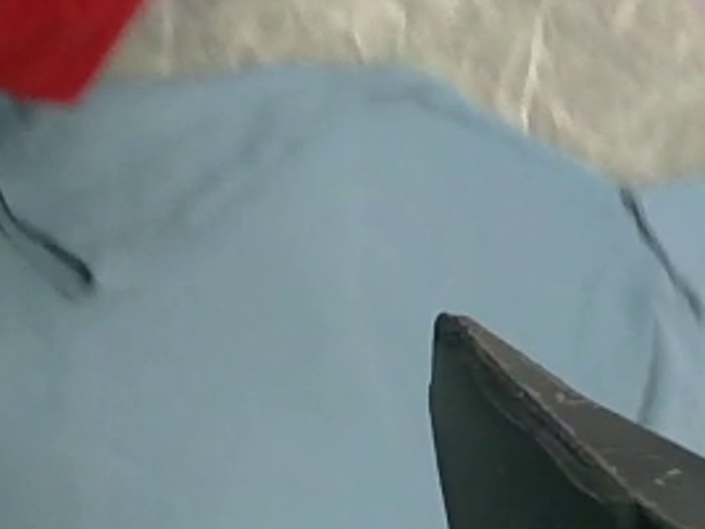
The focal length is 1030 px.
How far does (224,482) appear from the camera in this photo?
0.442 meters

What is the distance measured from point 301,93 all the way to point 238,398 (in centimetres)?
14.0

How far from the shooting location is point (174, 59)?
0.422 meters

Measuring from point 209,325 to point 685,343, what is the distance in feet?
1.142

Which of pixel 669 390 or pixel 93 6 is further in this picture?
pixel 669 390

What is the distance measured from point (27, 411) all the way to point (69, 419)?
0.060 feet

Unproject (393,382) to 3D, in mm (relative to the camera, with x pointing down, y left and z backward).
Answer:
(56, -18, -506)

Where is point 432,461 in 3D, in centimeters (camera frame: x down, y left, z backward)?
(9.7, -3.8, -52.4)

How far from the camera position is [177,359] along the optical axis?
1.393 feet

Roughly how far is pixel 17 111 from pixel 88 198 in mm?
44

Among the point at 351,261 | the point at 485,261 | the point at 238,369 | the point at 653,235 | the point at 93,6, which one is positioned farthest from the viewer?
the point at 653,235

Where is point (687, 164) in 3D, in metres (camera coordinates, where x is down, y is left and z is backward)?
(-0.064, -0.209, -0.672)

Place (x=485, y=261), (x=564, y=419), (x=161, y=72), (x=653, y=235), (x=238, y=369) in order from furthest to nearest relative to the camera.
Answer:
(x=653, y=235) → (x=485, y=261) → (x=238, y=369) → (x=161, y=72) → (x=564, y=419)

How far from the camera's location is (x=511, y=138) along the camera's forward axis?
561 mm

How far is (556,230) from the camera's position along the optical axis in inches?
23.10

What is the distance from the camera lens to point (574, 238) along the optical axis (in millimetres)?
597

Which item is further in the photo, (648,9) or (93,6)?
(648,9)

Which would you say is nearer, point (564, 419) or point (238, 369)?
point (564, 419)

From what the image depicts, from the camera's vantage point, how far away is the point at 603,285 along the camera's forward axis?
614mm

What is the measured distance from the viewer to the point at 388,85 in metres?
0.501

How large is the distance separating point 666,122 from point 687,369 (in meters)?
0.153

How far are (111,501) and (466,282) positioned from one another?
220mm

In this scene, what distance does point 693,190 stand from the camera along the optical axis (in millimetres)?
671
